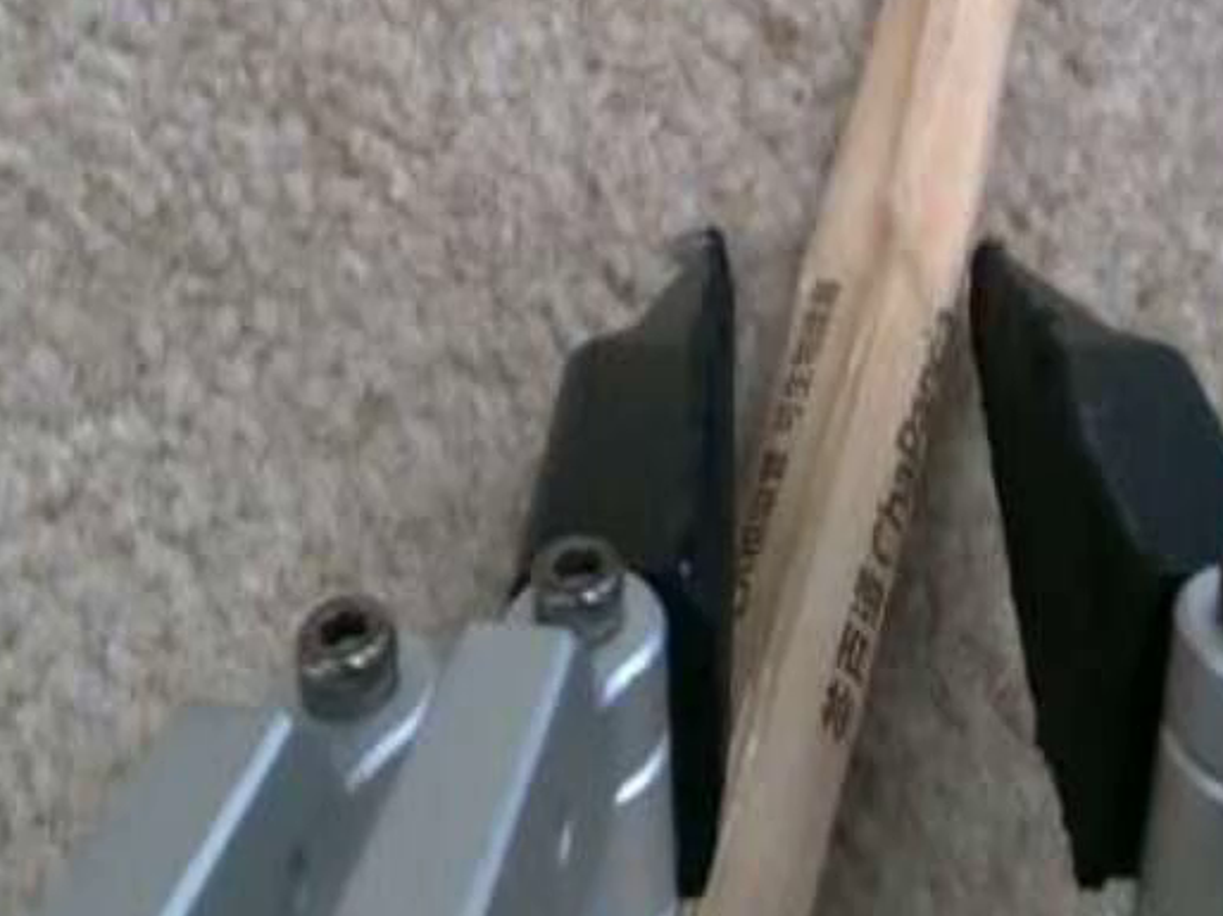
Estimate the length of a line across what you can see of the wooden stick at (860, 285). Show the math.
True size ≈ 1.7 cm
Opposite edges: (800, 271), (955, 309)
Size in pixels = √((955 − 800)² + (309 − 271)²) = 160 px
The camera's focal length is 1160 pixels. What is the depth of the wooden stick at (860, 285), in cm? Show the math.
Distance = focal length × true size ÷ size in pixels = 1160 × 1.7 ÷ 160 = 12.3 cm
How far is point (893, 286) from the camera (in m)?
0.12
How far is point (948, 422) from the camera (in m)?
0.13
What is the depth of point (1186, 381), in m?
0.10
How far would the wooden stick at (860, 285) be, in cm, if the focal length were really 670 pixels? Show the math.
Distance = focal length × true size ÷ size in pixels = 670 × 1.7 ÷ 160 = 7.1 cm
